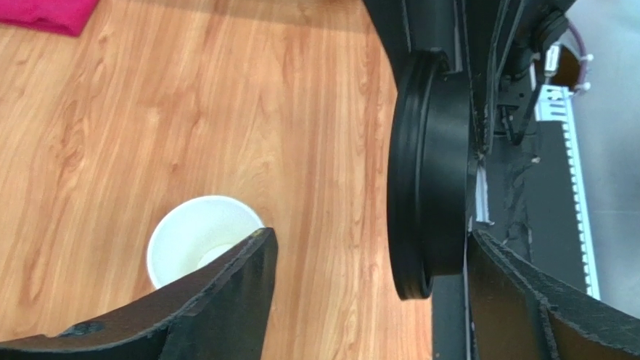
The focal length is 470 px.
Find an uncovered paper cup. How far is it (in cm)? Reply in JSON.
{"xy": [200, 241], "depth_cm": 40.8}
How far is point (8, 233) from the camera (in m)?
0.431
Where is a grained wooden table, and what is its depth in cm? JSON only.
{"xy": [67, 137], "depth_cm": 47.3}
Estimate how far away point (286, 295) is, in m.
0.437
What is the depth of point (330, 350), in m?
0.422
